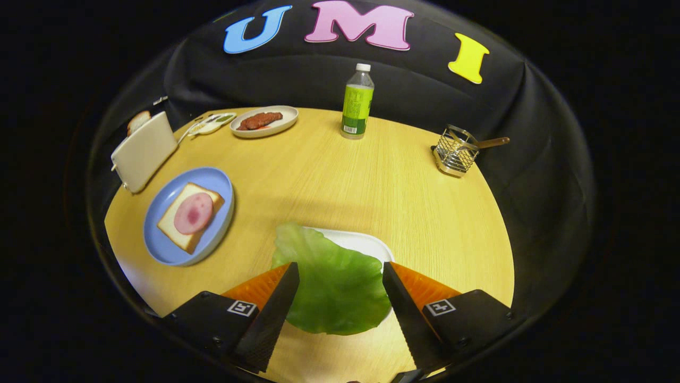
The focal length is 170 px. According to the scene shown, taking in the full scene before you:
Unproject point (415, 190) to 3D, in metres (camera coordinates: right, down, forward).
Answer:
(0.133, -0.019, 0.313)

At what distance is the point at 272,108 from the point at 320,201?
44.8 centimetres

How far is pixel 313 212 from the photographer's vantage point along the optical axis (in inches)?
10.02

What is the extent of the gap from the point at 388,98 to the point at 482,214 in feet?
1.71

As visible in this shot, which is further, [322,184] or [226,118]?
[226,118]

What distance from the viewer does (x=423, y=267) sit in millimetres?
210

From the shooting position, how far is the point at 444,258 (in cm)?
22.2

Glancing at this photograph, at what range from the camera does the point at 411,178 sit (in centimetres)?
33.6

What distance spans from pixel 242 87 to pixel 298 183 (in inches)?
26.21

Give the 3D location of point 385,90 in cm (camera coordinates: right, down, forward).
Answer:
(14.3, -43.6, 49.0)

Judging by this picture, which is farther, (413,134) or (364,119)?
(413,134)

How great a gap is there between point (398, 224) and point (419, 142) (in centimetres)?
34.2

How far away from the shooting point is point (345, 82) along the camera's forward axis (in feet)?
1.59

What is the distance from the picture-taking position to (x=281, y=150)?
350 millimetres

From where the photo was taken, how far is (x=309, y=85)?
502 millimetres

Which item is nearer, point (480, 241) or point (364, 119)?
point (480, 241)

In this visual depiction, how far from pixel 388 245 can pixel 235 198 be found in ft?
0.84

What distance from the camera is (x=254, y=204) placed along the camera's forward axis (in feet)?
0.82

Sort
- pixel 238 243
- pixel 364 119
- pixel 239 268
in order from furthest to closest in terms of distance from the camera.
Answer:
pixel 364 119, pixel 238 243, pixel 239 268

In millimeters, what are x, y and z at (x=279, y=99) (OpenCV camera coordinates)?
(-266, -456, 558)

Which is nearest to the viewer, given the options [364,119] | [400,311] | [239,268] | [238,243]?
[400,311]

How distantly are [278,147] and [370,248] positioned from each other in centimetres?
31.1

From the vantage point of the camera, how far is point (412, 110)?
1.768ft
